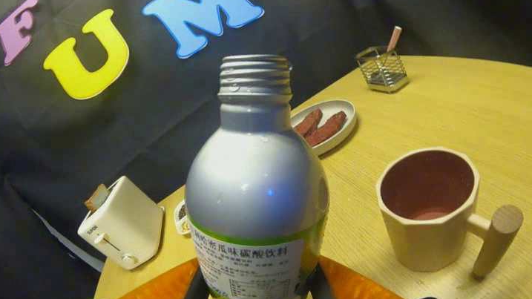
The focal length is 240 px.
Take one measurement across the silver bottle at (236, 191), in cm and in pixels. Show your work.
Physical span: about 5.8 cm
Edge pixels: (186, 182), (327, 209)
Span in pixels = sqrt((327 - 186)^2 + (209 - 182)^2) = 144 px
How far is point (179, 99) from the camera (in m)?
0.68
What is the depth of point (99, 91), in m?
0.60
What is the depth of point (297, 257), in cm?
9.4
